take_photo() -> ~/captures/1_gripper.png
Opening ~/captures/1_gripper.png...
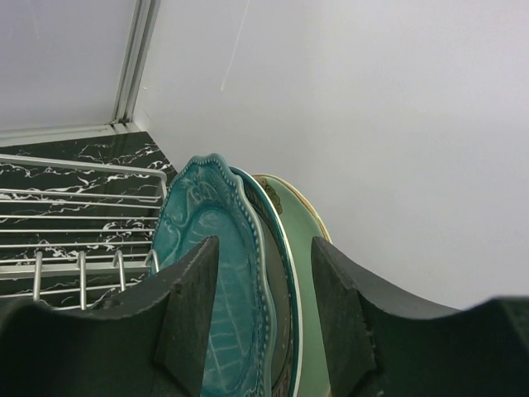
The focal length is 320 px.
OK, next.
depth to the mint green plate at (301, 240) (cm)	19.2
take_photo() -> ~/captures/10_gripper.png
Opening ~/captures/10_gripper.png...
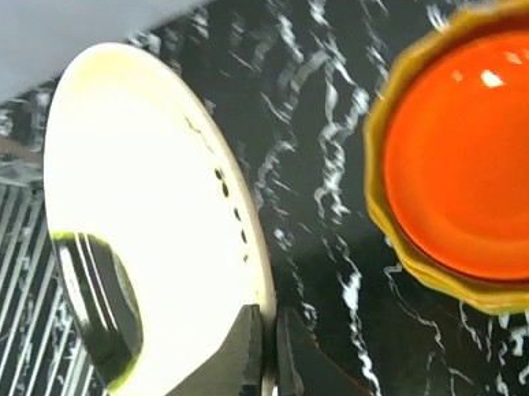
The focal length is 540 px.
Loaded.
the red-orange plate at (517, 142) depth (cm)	33.7
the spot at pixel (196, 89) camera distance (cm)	56.1
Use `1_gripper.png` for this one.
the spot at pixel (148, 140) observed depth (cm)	73.1
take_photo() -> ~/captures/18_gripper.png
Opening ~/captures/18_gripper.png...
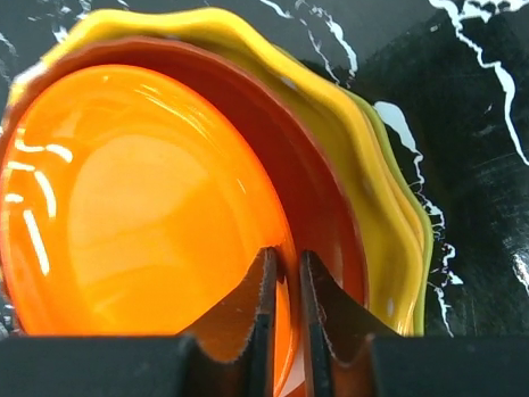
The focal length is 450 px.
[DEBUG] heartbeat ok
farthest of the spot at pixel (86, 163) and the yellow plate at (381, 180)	spot at pixel (86, 163)
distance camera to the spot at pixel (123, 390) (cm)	3.2
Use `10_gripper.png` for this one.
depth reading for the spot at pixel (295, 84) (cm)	49.9
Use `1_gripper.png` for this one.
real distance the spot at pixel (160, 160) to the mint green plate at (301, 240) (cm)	58.8
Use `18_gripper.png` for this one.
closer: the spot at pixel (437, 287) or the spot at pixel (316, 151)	spot at pixel (316, 151)
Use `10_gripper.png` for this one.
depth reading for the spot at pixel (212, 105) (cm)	54.2
